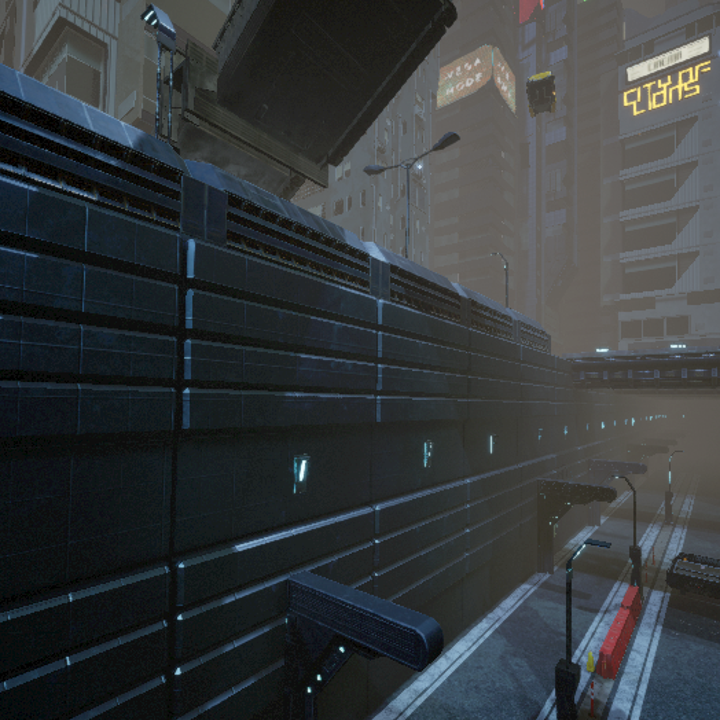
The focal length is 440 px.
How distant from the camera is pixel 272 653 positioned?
9.17 metres

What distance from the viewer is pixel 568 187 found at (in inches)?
2672

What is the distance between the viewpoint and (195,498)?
8.23m

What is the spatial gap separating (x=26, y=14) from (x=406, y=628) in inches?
1601

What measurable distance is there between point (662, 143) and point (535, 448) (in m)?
61.5

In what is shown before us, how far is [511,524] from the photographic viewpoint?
20.4m

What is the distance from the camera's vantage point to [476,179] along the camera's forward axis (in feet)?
201

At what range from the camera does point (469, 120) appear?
6269cm

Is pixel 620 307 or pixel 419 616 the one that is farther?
pixel 620 307

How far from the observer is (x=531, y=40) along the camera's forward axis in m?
67.9

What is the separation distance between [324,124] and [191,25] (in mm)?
20293

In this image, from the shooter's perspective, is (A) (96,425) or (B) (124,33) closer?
(A) (96,425)

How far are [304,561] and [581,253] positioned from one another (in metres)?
85.7

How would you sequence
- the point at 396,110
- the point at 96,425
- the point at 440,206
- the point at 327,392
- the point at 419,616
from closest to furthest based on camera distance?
the point at 96,425
the point at 419,616
the point at 327,392
the point at 396,110
the point at 440,206

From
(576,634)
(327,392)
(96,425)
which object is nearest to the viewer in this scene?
(96,425)

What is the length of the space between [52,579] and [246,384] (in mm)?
4513

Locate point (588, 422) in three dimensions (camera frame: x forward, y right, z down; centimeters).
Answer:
(3424, 1776, 497)

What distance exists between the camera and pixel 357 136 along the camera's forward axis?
53.2 ft

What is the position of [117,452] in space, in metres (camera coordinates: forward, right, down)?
(7.19, -4.05, 1.57)

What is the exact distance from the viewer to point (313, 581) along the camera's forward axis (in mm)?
9346

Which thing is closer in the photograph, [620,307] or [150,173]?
[150,173]

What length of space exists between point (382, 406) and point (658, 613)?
1667 cm

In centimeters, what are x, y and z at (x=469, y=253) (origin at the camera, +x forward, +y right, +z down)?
(6155, 1492, -1437)
